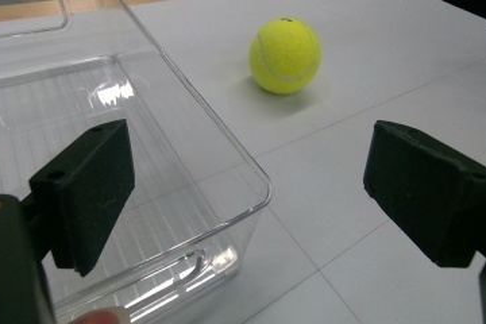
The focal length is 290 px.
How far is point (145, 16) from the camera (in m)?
0.369
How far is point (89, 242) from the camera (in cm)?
7.5
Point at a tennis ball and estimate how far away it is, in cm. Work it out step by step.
Position in the image: (285, 45)
Endpoints: (250, 56), (320, 56)
Apparent size = 320 − 250 = 70 px
Physical size ≈ 6.1 cm
Depth = focal length × physical size ÷ apparent size = 290 × 6.1 ÷ 70 = 25.3 cm
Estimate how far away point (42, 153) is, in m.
0.208
